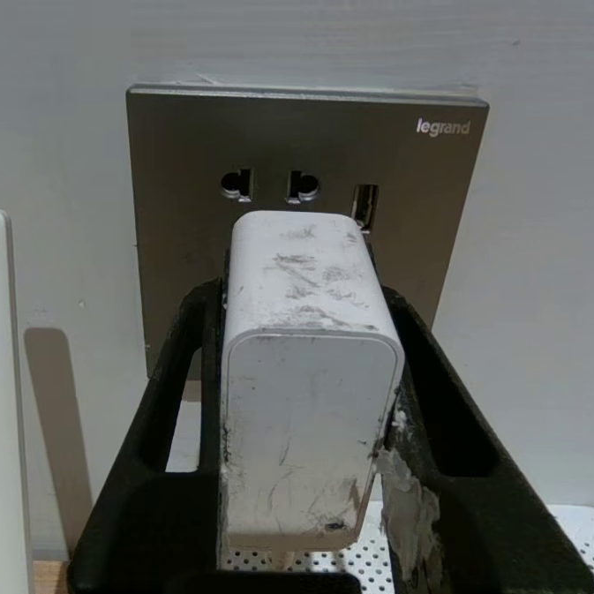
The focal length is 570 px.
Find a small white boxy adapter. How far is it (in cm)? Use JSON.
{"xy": [306, 379], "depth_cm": 9.5}
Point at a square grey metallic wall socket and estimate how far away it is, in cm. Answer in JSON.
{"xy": [297, 158], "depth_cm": 13.9}
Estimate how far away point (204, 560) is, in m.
0.070
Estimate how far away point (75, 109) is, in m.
0.142
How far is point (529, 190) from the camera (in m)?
0.153
